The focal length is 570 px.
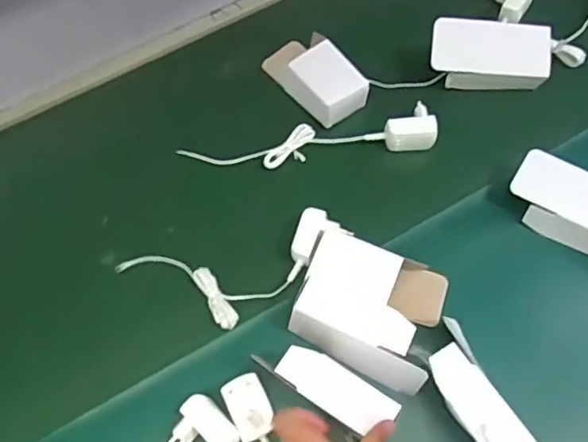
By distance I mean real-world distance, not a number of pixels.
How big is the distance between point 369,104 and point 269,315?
1.002 feet

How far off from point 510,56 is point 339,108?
0.219 meters

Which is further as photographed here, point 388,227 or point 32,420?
point 388,227

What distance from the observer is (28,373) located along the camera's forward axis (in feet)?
2.190

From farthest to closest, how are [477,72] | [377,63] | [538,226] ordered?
[377,63] > [477,72] > [538,226]

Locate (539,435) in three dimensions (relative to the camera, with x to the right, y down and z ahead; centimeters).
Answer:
(27.8, 24.2, 64.7)

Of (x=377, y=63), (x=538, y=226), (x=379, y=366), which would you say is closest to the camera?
(x=379, y=366)

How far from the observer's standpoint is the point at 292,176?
714mm

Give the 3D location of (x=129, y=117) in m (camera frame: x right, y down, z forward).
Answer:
(-0.217, -0.137, 0.760)

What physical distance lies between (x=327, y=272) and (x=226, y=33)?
41.0cm

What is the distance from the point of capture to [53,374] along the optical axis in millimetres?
674

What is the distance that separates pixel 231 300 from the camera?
0.633 meters

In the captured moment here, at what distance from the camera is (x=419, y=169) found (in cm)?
74.0

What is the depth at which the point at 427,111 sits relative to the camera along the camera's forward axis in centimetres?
70.7

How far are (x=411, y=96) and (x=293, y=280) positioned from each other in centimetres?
28.9

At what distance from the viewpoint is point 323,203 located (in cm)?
72.8

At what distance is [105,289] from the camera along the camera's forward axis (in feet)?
2.330

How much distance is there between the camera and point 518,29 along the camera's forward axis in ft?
2.321

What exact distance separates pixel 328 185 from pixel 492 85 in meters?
0.248

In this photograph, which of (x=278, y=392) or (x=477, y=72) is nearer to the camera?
(x=278, y=392)

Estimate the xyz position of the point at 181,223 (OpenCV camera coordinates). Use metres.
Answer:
(-0.135, 0.003, 0.690)

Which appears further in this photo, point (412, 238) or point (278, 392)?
point (412, 238)

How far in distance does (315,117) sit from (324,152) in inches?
1.79
